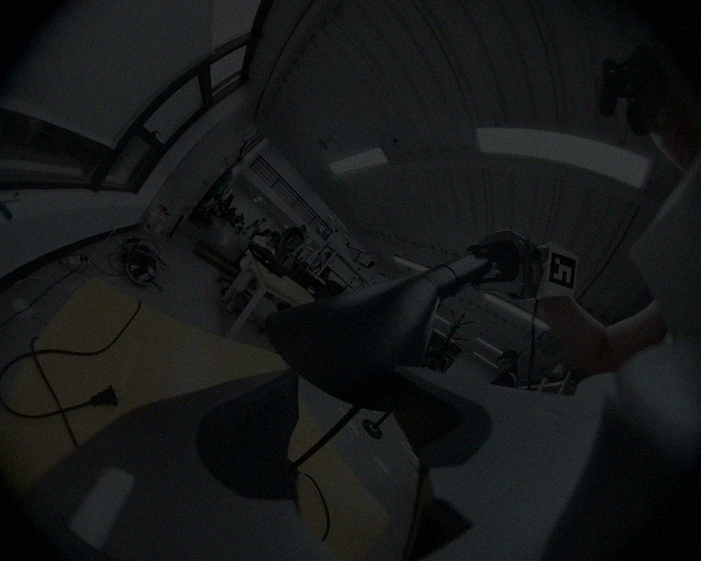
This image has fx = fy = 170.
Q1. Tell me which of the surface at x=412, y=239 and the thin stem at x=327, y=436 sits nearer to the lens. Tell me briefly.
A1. It looks like the thin stem at x=327, y=436 is nearer.

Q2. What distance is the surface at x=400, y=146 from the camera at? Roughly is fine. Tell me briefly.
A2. Its depth is about 1.8 metres.

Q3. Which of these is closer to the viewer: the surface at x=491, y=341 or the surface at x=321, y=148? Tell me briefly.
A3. Should be the surface at x=321, y=148.

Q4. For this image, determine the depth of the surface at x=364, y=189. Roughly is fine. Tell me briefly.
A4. The depth is 3.2 metres.

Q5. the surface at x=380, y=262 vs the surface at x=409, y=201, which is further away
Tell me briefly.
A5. The surface at x=380, y=262, I'd say.

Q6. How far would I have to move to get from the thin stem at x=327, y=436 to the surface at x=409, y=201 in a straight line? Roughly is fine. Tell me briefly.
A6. My estimate is 3.0 metres.

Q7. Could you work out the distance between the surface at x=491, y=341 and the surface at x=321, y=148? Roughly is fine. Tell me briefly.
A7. About 6.6 metres, straight-line.

